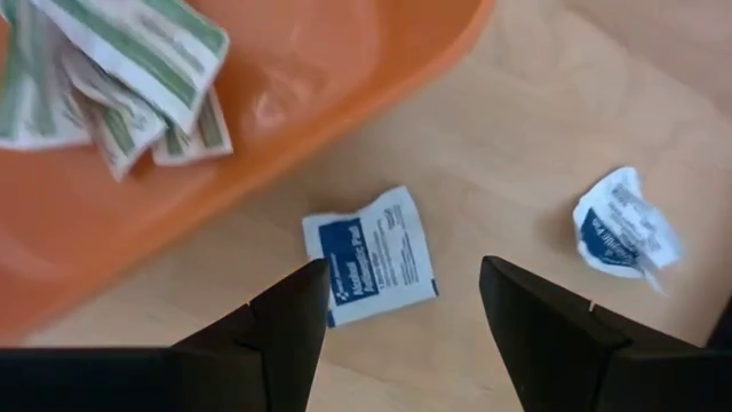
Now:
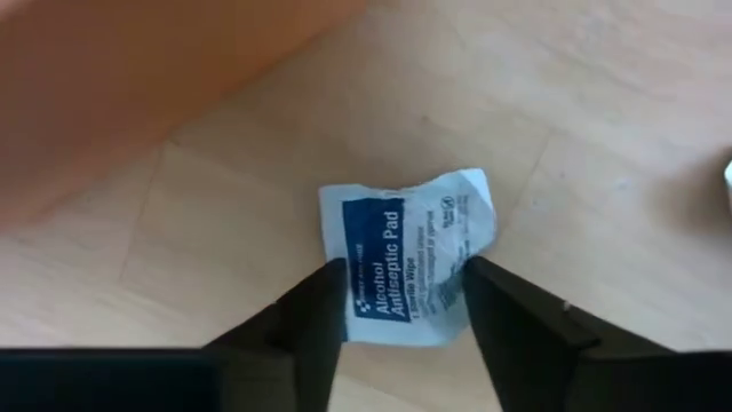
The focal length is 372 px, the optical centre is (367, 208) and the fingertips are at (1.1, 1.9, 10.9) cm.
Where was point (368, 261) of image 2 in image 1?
[343, 262]
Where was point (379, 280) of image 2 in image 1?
[353, 274]
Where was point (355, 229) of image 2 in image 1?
[329, 243]
